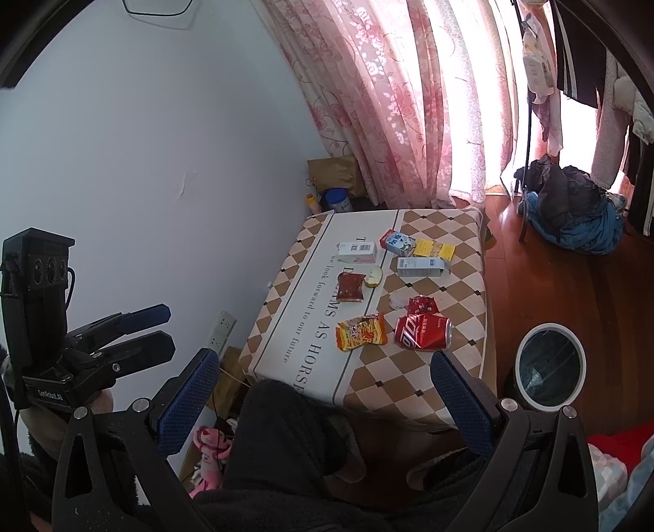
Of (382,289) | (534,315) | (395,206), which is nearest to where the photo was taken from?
(382,289)

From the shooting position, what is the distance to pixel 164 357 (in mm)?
119

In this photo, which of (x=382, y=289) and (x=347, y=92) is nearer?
(x=382, y=289)

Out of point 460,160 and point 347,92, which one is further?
point 460,160

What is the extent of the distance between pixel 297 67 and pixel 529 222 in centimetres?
142.4

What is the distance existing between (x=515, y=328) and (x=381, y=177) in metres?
0.897

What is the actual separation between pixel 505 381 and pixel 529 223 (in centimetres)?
84.0

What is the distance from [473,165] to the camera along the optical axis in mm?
977

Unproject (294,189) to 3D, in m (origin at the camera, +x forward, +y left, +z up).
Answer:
(1.342, 0.166, 0.504)

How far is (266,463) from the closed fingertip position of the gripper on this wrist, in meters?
0.384

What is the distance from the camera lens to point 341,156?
1341mm

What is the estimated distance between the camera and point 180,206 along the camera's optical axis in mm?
783

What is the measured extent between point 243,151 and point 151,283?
2.308ft

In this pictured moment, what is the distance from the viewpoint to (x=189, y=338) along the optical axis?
2.802 feet

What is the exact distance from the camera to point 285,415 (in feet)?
1.473

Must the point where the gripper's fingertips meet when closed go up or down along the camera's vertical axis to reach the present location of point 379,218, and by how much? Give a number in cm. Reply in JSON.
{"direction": "up", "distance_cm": 22.5}

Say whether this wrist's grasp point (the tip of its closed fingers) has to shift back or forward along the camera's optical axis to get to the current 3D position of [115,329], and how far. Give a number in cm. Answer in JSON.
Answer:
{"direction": "forward", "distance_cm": 3.8}

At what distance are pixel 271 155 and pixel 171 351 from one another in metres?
1.261

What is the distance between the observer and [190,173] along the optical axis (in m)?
0.798

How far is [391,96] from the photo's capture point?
83.2 cm

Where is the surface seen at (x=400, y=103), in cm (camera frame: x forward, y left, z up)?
(87.6, -33.6, 77.4)

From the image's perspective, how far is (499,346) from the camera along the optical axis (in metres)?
0.760

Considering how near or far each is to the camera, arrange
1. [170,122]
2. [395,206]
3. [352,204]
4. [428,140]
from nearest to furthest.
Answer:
[170,122] < [428,140] < [395,206] < [352,204]

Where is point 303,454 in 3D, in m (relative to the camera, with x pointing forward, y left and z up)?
(0.399, 0.040, -0.334)

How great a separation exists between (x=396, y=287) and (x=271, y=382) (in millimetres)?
360

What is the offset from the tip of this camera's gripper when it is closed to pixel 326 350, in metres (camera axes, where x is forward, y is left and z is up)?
(0.427, -0.004, -0.123)

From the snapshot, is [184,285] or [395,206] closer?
[184,285]
